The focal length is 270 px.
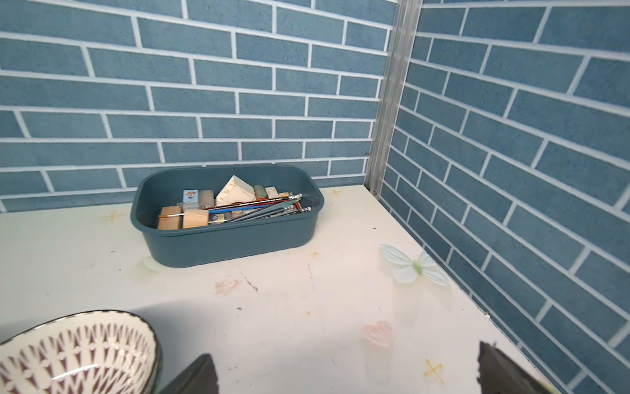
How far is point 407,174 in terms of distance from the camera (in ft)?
1.843

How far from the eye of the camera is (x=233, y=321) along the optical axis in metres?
0.310

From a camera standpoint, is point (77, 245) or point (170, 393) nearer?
point (170, 393)

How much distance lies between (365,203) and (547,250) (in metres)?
0.318

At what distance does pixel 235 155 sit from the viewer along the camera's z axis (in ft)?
1.786

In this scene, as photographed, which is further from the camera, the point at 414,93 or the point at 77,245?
the point at 414,93

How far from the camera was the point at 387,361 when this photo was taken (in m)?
0.282

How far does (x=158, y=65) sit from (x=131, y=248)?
0.261m

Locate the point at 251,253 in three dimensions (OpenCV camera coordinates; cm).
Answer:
(-8.8, 7.7, 39.8)

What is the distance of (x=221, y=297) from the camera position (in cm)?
33.8

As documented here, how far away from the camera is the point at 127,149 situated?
1.600 ft

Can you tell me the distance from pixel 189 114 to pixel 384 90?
1.243 ft

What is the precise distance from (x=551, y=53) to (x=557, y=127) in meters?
0.082

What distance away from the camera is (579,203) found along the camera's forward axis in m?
0.278

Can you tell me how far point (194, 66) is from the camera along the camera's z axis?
46.1 centimetres

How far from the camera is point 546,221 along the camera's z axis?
12.28 inches

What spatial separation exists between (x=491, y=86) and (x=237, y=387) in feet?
1.549

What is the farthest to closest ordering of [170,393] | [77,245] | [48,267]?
1. [77,245]
2. [48,267]
3. [170,393]

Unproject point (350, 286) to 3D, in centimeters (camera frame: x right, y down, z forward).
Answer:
(5.2, 11.7, 36.8)

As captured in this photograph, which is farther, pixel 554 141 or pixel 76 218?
pixel 76 218

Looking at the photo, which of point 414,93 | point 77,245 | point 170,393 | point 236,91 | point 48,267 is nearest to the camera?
point 170,393

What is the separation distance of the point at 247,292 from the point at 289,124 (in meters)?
0.320

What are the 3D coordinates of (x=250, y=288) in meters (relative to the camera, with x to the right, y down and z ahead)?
(-0.080, 0.110, 0.353)
